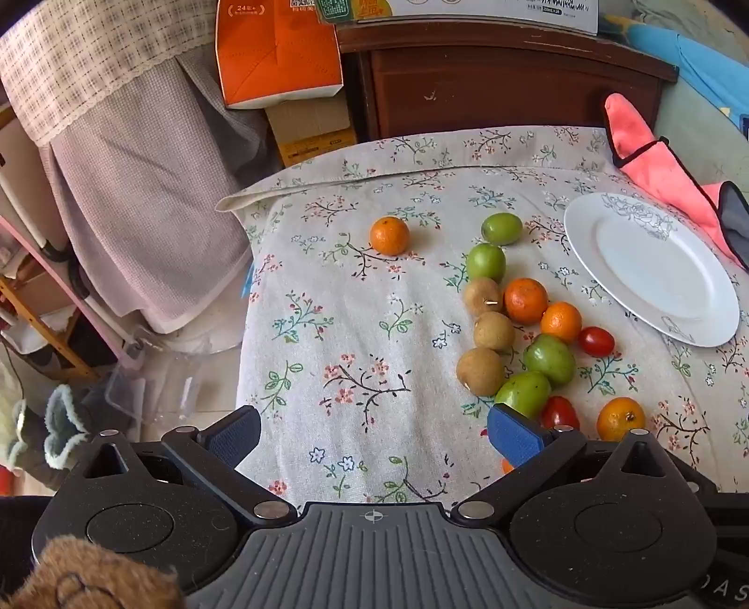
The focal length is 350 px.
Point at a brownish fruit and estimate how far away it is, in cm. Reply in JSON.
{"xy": [480, 371], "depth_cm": 19.4}
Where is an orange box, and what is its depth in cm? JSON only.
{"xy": [276, 54], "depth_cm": 36.3}
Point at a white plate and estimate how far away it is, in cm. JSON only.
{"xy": [646, 258], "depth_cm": 25.7}
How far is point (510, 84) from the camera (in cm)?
33.8
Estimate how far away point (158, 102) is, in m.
0.335
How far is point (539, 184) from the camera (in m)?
0.352
